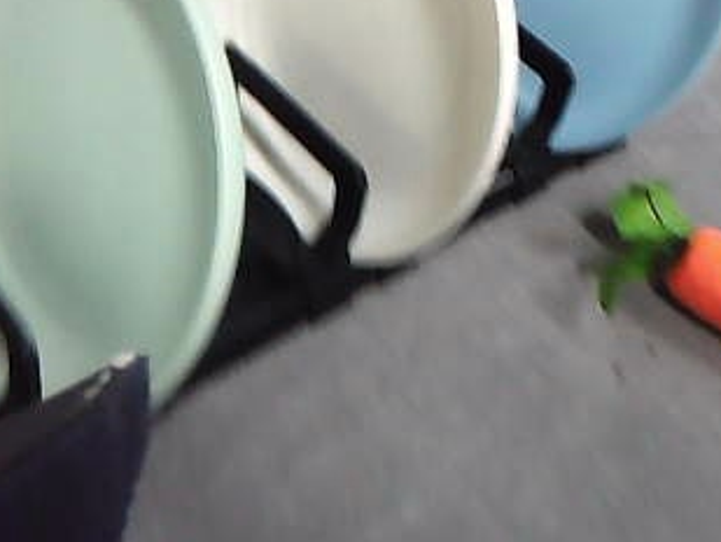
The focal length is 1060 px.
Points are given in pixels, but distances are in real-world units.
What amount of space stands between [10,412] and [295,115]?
0.549ft

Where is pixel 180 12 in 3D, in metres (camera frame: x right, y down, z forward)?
(-0.060, -0.086, 0.360)

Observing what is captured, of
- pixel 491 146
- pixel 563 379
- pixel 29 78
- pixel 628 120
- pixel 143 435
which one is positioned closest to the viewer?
pixel 143 435

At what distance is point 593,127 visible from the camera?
551 mm

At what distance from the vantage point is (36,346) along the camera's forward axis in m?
0.404

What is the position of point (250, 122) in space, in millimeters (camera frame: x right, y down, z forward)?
(-55, -75, 541)

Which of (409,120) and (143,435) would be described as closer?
(143,435)

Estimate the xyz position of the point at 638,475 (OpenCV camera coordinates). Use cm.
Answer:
(12.2, 9.1, 46.6)

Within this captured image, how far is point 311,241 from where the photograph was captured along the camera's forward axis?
0.503 meters

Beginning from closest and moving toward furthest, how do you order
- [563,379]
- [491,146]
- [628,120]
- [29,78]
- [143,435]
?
[143,435] < [491,146] < [29,78] < [563,379] < [628,120]

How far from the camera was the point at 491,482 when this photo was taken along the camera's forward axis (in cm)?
45.9

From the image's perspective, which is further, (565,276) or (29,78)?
(565,276)

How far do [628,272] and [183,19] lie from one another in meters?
0.277

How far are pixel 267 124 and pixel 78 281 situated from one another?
0.477 ft

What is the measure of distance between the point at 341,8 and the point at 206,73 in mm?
156

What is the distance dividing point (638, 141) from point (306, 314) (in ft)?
0.795

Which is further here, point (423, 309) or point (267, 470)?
point (423, 309)

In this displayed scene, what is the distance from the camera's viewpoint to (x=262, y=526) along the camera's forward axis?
1.450ft

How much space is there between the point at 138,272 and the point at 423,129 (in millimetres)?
135

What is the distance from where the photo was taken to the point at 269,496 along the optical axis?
450 millimetres

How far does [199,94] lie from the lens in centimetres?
36.5

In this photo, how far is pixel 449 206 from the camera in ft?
1.465

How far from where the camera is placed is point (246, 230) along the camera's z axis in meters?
0.516
